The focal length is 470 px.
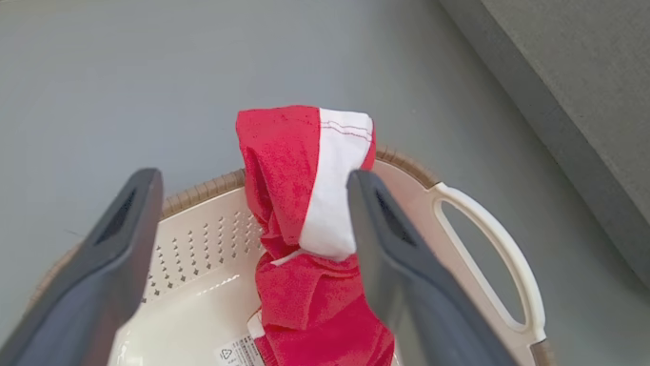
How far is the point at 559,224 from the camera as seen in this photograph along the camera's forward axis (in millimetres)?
540

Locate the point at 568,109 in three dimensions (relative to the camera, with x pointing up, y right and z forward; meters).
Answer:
(0.068, 0.216, 0.455)

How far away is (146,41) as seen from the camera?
49.2 centimetres

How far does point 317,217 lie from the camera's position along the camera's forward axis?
308 millimetres

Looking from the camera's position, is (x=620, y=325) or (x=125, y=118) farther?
(x=620, y=325)

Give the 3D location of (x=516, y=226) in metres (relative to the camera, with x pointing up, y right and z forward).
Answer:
(-0.044, 0.195, 0.525)

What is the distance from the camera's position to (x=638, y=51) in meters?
0.385

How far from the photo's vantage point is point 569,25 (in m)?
0.423

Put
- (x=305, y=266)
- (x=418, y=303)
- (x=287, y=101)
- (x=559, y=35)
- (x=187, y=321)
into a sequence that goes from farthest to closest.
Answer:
(x=287, y=101), (x=559, y=35), (x=187, y=321), (x=305, y=266), (x=418, y=303)

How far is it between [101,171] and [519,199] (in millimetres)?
436

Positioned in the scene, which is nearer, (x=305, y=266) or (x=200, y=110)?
(x=305, y=266)

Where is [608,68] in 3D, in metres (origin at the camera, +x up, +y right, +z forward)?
(0.093, 0.225, 0.407)

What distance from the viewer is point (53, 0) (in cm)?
47.9

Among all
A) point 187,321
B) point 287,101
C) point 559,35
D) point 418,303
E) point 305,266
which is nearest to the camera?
point 418,303

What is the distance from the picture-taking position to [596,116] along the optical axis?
0.434m

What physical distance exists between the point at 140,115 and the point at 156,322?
0.209m

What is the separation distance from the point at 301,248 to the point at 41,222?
241 millimetres

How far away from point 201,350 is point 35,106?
0.959ft

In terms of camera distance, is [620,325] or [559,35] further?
[620,325]

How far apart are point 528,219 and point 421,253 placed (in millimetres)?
485

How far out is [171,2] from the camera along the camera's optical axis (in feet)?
1.712

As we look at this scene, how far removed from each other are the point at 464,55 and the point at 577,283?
11.18 inches

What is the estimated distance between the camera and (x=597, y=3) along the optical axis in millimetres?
396
